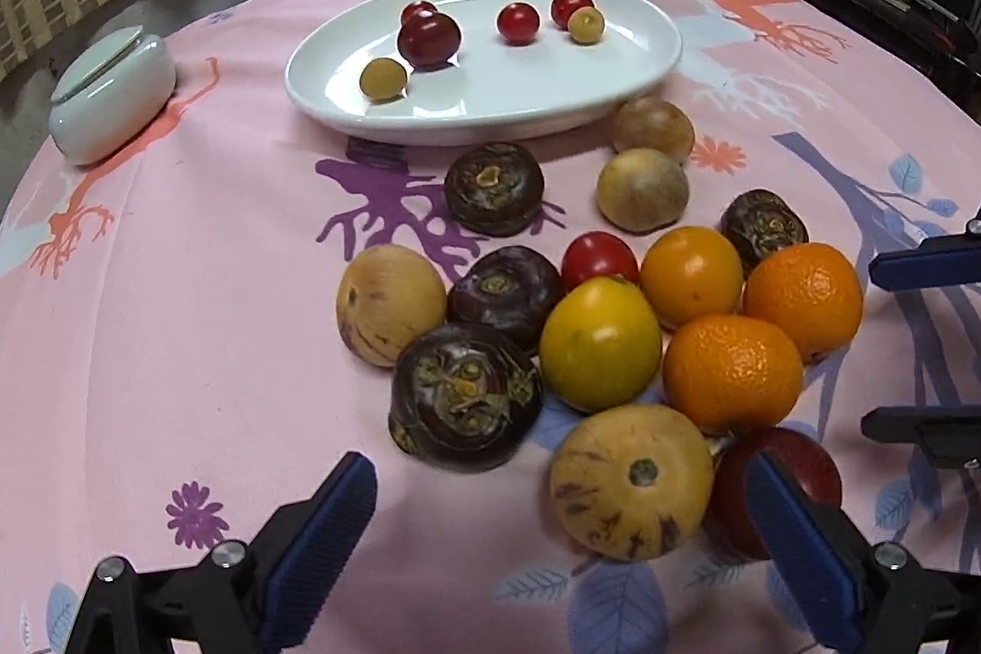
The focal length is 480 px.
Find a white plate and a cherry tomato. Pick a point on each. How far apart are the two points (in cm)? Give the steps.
White plate: at (551, 85), depth ≈ 26.4 cm
Cherry tomato: at (595, 254), depth ≈ 17.0 cm
Difference across the image ≈ 11.9 cm
Depth difference = 26.4 - 17.0 = 9.4 cm
Total distance = √(difference across the image² + depth difference²) = √(11.9² + 9.4²) = 15.2 cm
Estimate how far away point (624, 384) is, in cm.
14.1
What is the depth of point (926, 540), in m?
0.13
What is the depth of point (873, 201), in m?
0.23
